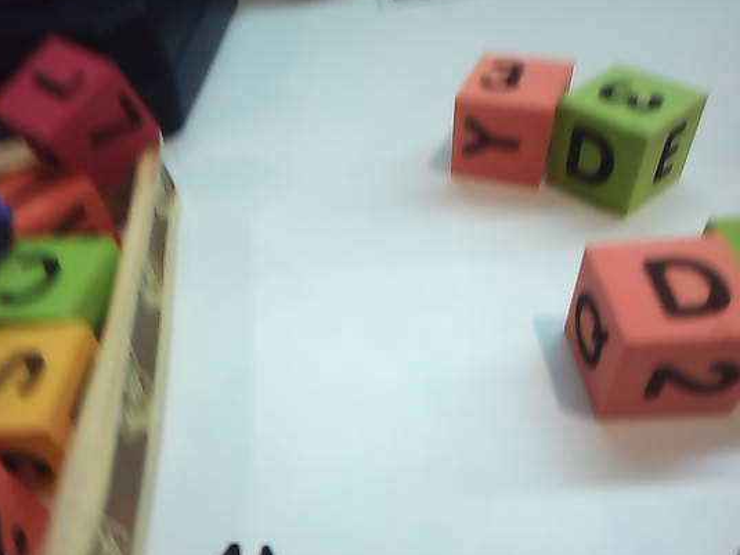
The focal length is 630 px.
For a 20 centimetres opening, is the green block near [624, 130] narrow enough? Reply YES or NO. YES
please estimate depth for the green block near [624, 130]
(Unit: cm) 29.9 centimetres
